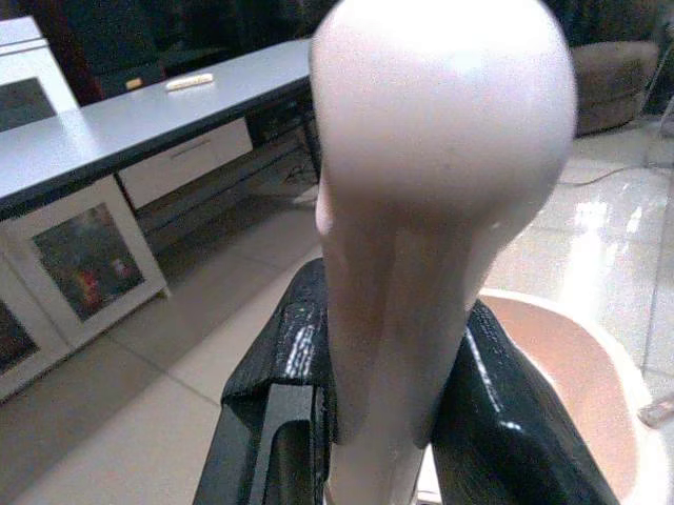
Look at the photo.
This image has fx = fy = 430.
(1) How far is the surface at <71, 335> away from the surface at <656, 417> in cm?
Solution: 139.5 centimeters
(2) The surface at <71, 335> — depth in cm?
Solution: 125.4 centimeters
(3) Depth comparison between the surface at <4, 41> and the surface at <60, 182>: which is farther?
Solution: The surface at <4, 41>
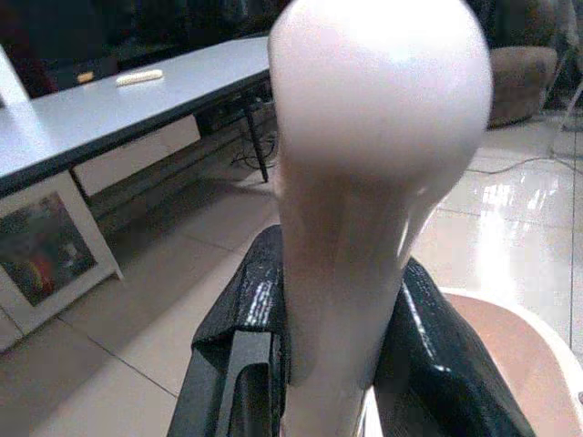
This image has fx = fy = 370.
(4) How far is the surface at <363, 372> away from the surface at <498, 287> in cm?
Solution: 110.4 centimeters
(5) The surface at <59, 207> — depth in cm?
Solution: 113.6 centimeters
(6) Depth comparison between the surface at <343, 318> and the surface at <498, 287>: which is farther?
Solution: The surface at <498, 287>
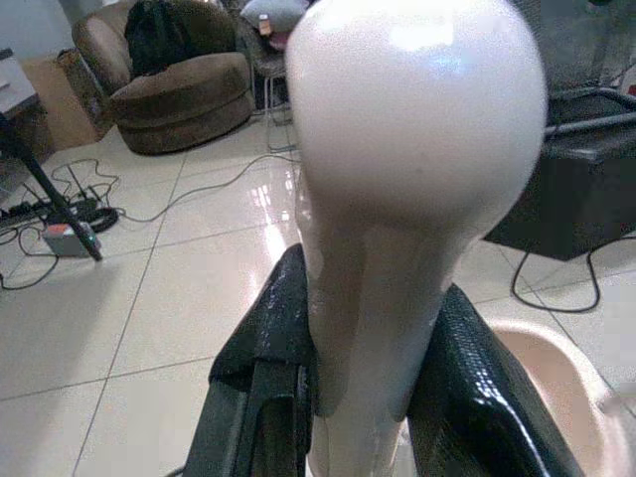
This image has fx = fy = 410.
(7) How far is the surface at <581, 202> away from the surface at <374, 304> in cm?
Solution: 102.9 centimeters
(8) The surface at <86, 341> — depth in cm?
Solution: 105.6 centimeters
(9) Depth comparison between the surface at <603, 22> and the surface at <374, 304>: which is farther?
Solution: The surface at <603, 22>
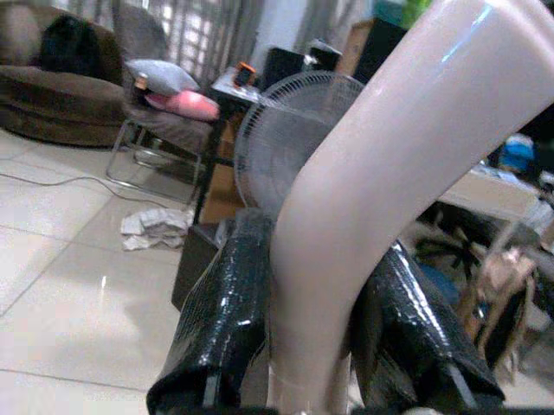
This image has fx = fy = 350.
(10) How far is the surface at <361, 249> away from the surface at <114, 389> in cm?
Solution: 94.0 centimeters
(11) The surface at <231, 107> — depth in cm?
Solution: 103.4 centimeters
